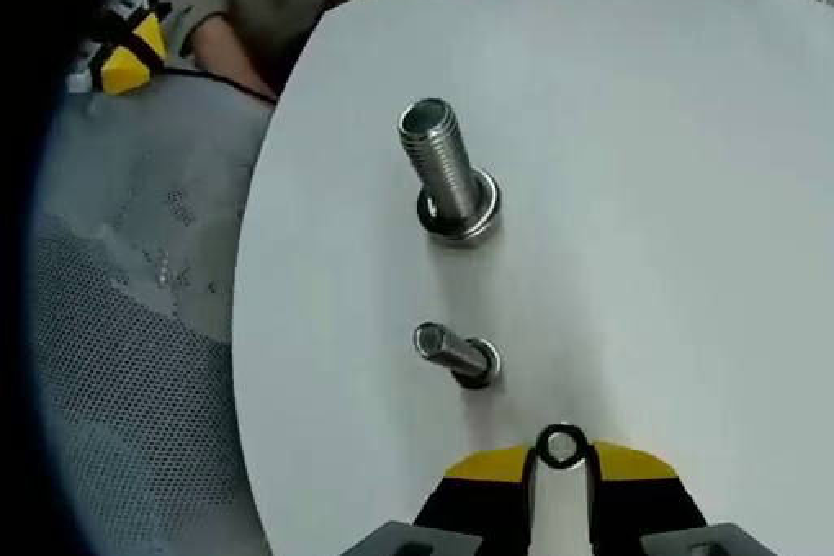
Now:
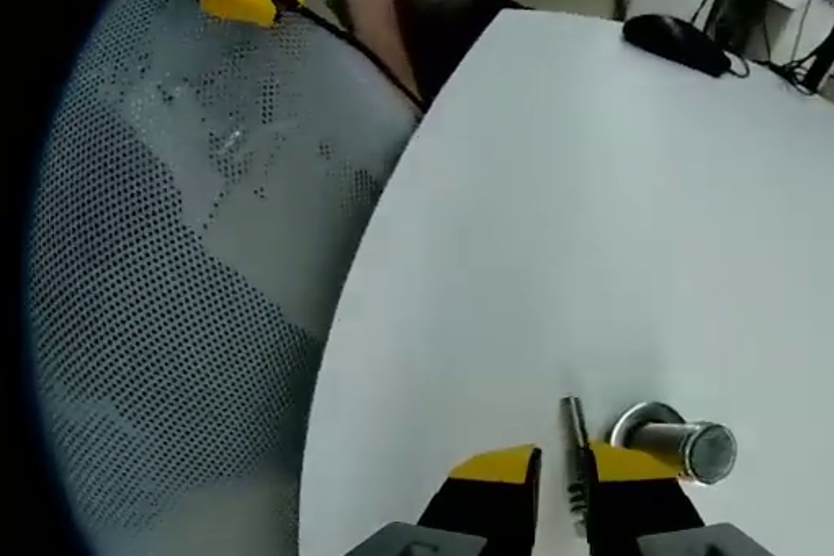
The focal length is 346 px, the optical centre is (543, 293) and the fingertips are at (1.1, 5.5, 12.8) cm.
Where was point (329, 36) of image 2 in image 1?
[191, 79]
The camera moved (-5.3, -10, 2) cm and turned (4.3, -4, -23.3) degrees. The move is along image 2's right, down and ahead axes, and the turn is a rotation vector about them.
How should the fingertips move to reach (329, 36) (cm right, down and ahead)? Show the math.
In image 1: (191, 79)
Lens distortion: too large to triangulate
Depth ≈ 13.4 cm
Right of the camera ≈ -12.9 cm
Down from the camera ≈ -15.5 cm
From the fingertips = (right, down, depth) - fingertips = (-12.9, -15.5, 13.4) - (1.1, 5.5, 12.8) = (-14.0, -21.0, 0.6) cm
Between the fingers? no
